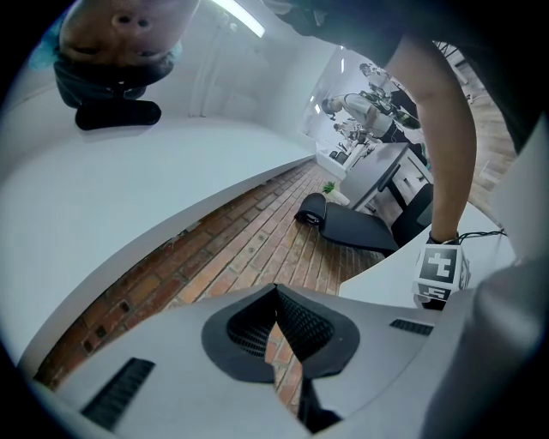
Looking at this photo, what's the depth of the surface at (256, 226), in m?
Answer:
0.610 m
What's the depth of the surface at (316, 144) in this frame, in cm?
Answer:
249.0 cm
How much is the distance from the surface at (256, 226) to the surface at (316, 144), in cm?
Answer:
269.2 cm
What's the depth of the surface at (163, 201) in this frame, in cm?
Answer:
32.5 cm
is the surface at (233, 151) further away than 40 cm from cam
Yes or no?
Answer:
Yes
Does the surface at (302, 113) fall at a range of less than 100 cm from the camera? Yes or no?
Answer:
No
